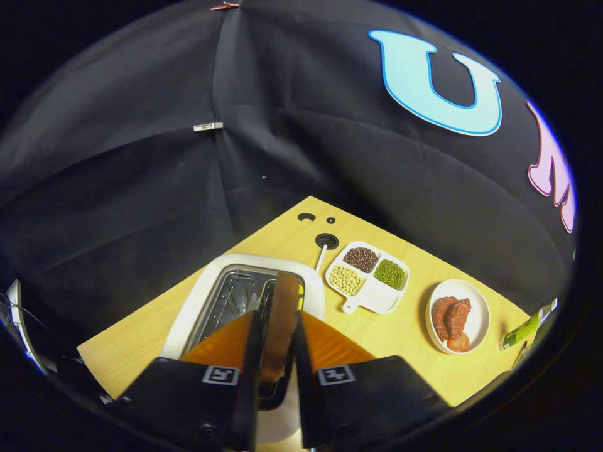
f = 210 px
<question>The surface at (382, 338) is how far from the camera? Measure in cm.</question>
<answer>about 27.0 cm</answer>
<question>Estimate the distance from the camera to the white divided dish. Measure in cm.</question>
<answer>about 32.6 cm</answer>
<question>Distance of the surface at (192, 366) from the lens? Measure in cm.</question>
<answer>about 5.5 cm</answer>
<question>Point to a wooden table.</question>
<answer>(401, 326)</answer>
